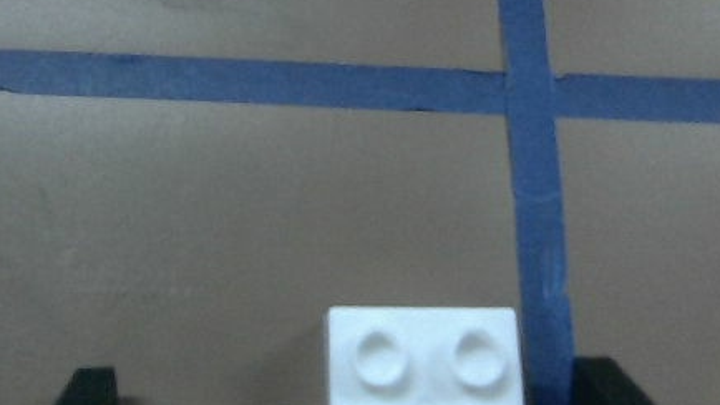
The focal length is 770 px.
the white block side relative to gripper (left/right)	Right.
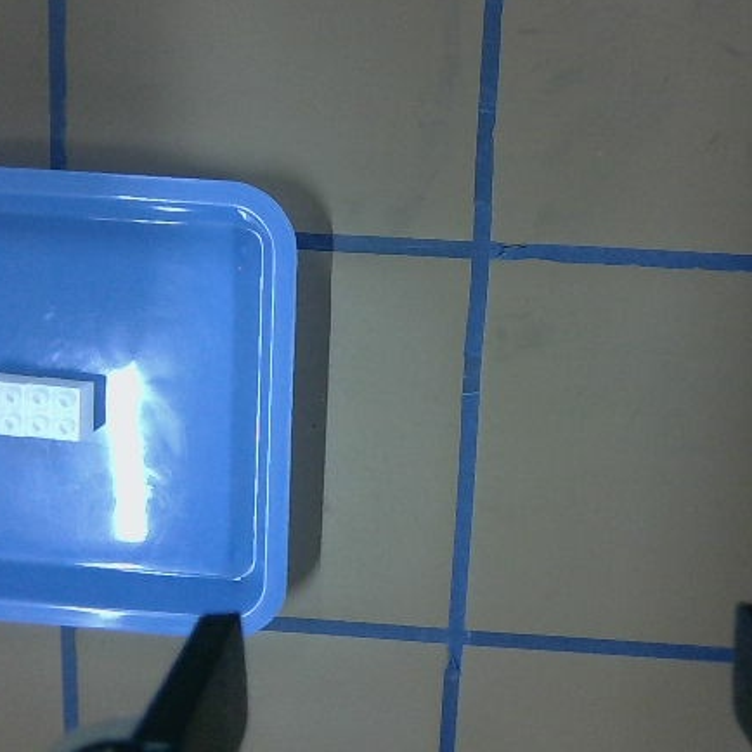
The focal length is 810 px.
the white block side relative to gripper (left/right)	Left.
